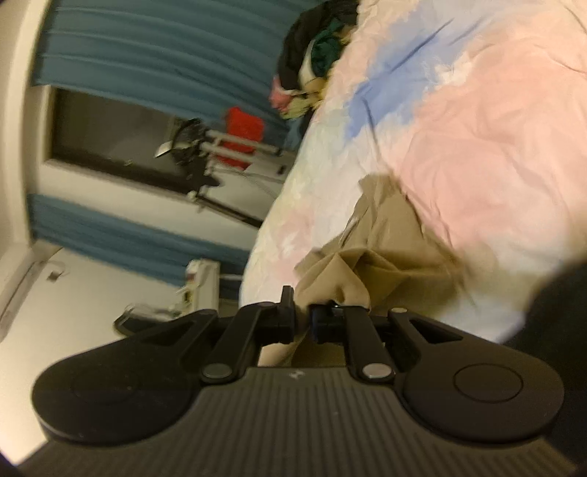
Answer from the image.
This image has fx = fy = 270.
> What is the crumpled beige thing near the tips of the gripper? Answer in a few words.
A piece of cloth
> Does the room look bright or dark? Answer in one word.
Bright
> the depth at the spot at pixel 517,241?
18.3 centimeters
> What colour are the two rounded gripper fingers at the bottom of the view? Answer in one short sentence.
The gripper fingers are black.
> What is the depth value of the spot at pixel 186,266?
234.1 centimeters
> Of the spot at pixel 307,43 and the spot at pixel 146,258, is the latter farther from the camera?
yep
> hey which is further back, the bedspread at 487,121 or the spot at pixel 269,134
the spot at pixel 269,134
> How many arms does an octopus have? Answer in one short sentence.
An octopus has eight arms.
